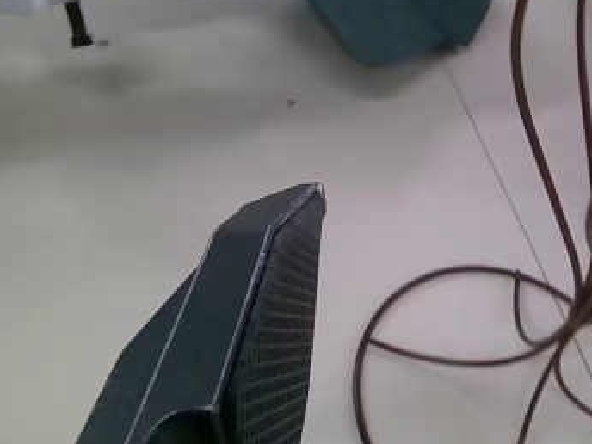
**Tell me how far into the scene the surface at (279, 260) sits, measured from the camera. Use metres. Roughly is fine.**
about 0.08 m

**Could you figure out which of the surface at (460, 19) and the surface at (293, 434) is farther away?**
the surface at (460, 19)

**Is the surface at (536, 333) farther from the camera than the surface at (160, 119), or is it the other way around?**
the surface at (160, 119)

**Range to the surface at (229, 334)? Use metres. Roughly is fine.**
about 0.07 m

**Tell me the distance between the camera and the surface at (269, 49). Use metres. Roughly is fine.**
about 0.47 m

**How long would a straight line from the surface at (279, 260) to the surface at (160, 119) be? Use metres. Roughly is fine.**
about 0.34 m

